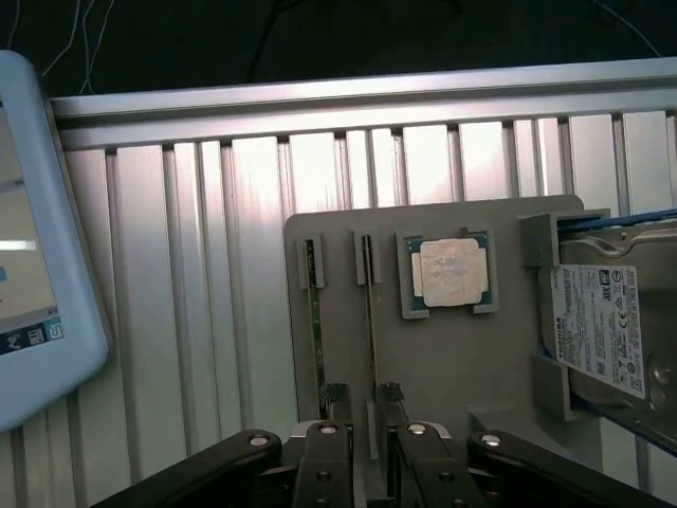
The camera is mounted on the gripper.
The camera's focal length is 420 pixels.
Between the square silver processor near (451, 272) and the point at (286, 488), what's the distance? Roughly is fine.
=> About 8 in, straight-line.
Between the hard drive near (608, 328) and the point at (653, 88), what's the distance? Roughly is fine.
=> About 8 in, straight-line.
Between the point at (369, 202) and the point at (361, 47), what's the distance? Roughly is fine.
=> About 39 in, straight-line.
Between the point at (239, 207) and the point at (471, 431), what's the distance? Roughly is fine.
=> About 9 in, straight-line.
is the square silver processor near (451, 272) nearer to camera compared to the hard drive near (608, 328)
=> no
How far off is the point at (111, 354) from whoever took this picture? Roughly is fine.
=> Around 11 in.
